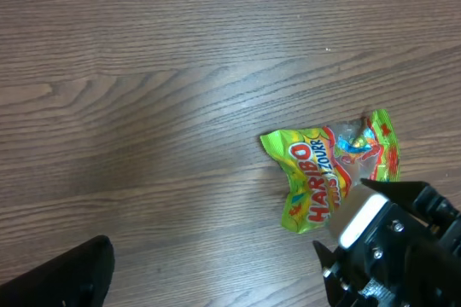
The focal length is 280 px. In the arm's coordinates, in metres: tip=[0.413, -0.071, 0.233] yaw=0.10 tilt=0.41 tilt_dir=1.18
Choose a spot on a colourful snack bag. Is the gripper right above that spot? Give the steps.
Colourful snack bag: pixel (333, 154)
Where the gripper would land: (214, 162)
Gap right in the picture: about 0.132 m
Gap up in the picture: about 0.013 m
Picture right, in the arm's axes = (cos(yaw), sin(yaw)) = (cos(0.10), sin(0.10)) = (0.995, 0.100)
Picture up, in the arm's axes = (-sin(yaw), cos(yaw)) = (-0.100, 0.995)
Move = gap right * picture right + gap up * picture up = 0.132 * (0.995, 0.100) + 0.013 * (-0.100, 0.995) = (0.130, 0.026) m
Target = tip + move = (0.413, -0.071) + (0.130, 0.026) = (0.543, -0.045) m
Distance to move = sqrt(0.130^2 + 0.026^2) = 0.133 m
Lined up (within 0.02 m)? 0.133 >= 0.02, so no
